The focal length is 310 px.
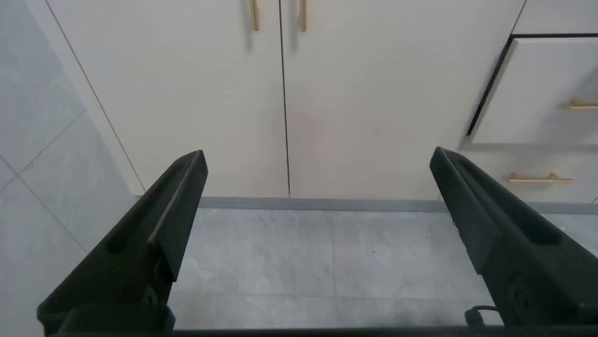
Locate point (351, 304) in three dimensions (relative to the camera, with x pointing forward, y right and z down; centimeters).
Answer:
(77.2, 13.5, 34.0)

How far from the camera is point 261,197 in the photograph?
0.960m

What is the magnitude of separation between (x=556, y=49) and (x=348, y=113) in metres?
0.391

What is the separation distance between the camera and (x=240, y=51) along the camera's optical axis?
22.51 inches

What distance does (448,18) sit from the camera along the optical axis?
0.513m

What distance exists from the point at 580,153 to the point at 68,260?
1.215 m

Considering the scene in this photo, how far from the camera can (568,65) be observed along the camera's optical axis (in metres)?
0.562

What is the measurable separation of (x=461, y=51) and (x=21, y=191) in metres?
0.846

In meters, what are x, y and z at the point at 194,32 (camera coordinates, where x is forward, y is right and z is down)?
(0.550, -0.191, -0.255)

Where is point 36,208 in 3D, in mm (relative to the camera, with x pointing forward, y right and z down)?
(577, -509, 71)

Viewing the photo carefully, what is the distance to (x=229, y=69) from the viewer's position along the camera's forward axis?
0.599 m

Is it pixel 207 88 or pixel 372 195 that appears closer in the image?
pixel 207 88

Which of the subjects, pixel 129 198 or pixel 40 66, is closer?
pixel 40 66

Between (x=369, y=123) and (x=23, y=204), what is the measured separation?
0.698 meters

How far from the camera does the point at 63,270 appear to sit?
0.648 meters

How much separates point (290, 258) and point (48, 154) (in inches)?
24.33

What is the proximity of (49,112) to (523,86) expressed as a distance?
94.5 centimetres

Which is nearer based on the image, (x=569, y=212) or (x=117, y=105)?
(x=117, y=105)

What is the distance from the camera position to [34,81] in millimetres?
553

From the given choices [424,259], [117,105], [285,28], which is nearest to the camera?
[285,28]

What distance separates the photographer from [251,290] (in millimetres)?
809

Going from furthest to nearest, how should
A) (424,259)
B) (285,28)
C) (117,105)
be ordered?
(424,259), (117,105), (285,28)

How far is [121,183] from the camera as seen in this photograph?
0.832m
